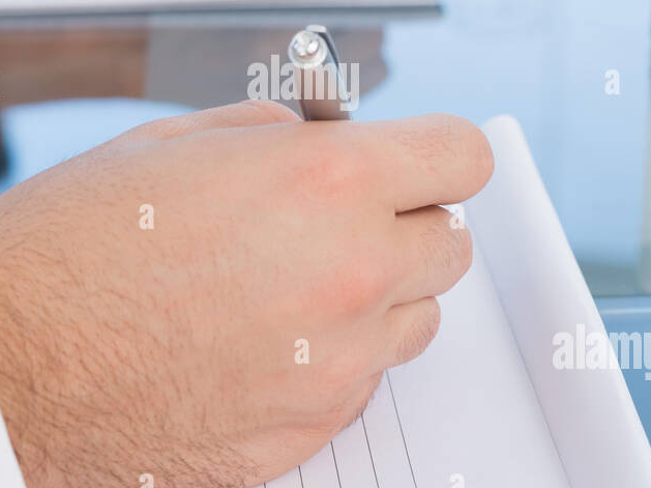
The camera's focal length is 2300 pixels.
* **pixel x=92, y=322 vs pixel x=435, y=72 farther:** Pixel x=435, y=72.
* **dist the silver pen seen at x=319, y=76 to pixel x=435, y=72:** 10.3 inches.
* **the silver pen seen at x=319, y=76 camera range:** 21.6 inches.
